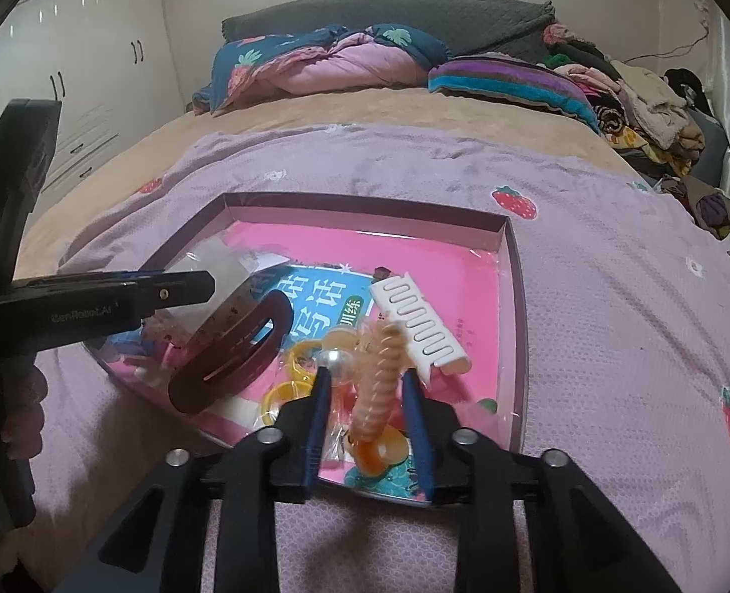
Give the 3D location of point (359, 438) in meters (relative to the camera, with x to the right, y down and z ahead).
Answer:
(-0.002, 0.063, 0.126)

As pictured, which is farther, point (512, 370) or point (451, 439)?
point (512, 370)

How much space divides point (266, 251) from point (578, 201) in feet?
1.260

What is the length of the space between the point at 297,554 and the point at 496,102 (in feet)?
3.764

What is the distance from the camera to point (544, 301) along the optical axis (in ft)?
0.688

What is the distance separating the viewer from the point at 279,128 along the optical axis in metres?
0.643

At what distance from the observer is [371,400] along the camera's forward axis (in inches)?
4.85

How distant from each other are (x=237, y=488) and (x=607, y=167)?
71.4 cm

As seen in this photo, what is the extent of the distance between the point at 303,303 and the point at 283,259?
0.050 m

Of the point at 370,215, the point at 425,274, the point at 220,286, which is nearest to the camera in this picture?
the point at 220,286

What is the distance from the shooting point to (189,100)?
6.612 ft

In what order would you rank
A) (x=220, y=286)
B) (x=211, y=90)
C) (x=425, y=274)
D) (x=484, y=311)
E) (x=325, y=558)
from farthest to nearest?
(x=211, y=90) → (x=425, y=274) → (x=484, y=311) → (x=220, y=286) → (x=325, y=558)

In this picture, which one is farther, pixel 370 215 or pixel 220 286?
pixel 370 215

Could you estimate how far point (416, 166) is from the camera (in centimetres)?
38.6

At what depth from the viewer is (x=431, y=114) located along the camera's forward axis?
2.075 feet

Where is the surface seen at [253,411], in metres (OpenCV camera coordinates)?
(-0.068, 0.070, 0.170)

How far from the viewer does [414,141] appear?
0.459 m

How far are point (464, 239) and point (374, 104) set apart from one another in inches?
26.66

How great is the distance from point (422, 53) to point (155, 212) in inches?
42.77

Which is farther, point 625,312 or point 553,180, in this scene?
point 553,180

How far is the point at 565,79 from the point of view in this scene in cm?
71.4

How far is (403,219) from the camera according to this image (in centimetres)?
27.4

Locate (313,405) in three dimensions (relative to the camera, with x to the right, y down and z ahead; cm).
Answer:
(-1.7, 3.5, 9.5)
